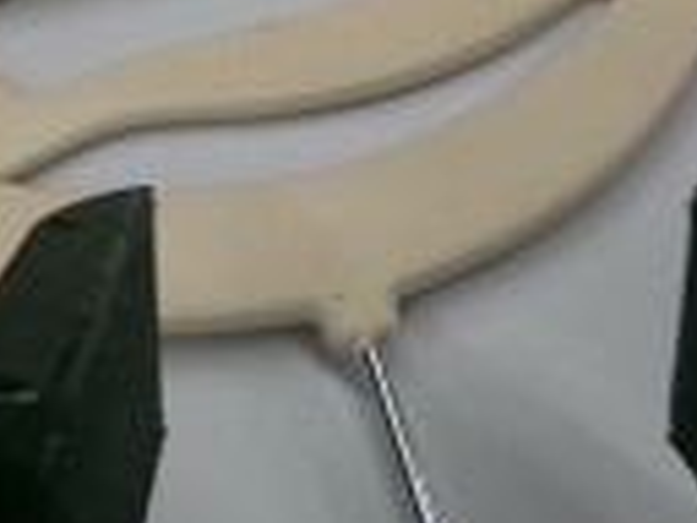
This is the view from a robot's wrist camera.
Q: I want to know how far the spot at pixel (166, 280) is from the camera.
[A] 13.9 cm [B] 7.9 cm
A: A
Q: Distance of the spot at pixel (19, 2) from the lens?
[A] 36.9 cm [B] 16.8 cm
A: B
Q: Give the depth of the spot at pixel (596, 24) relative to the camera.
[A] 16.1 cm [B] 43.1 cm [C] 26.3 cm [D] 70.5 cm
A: A
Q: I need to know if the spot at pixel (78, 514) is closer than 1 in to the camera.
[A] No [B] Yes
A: A
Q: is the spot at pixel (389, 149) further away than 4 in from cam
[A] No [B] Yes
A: B
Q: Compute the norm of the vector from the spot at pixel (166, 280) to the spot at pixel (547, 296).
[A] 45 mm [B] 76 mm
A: A
